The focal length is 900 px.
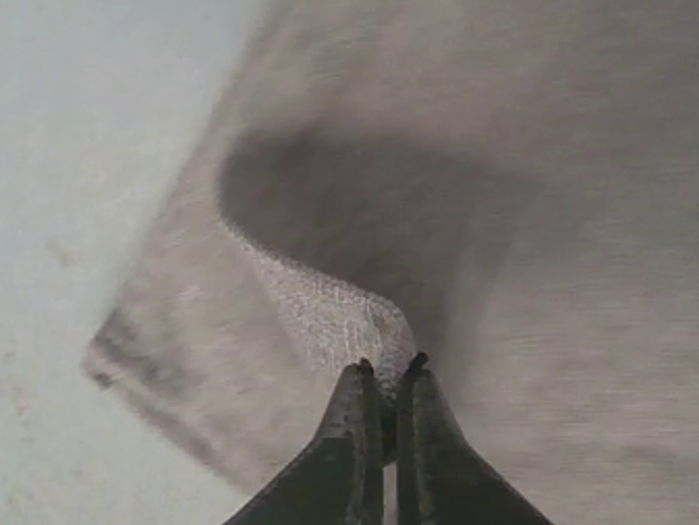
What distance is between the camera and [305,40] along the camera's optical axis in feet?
0.550

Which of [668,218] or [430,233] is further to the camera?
[430,233]

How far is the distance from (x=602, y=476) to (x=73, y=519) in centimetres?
15.9

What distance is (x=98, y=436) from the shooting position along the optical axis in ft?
0.792

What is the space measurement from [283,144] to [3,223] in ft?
0.278

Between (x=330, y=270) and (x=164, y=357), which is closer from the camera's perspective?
(x=330, y=270)

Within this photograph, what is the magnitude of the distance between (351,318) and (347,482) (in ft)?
0.223

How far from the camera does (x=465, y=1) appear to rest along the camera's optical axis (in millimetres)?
152

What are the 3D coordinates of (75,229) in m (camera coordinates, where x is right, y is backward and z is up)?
(-0.064, -0.213, 0.008)

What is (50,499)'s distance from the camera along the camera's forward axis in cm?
26.2

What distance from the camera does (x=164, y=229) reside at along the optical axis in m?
0.201

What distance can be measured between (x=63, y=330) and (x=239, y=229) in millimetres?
67

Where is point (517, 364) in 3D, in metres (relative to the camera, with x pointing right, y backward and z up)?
(0.034, -0.176, -0.020)

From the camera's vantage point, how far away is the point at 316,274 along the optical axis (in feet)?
0.567

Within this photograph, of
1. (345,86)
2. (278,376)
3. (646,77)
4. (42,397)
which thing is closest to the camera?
(646,77)

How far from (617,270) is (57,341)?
0.474 feet

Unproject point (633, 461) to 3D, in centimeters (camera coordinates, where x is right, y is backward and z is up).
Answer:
(5.7, -17.4, -4.0)

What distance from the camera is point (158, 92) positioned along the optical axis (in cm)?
18.7

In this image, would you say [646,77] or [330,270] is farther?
[330,270]

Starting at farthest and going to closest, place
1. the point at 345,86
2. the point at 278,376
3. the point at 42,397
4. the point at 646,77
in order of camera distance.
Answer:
the point at 42,397
the point at 278,376
the point at 345,86
the point at 646,77

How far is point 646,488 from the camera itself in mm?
175

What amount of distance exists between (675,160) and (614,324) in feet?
0.110

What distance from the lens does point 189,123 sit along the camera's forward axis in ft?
0.613
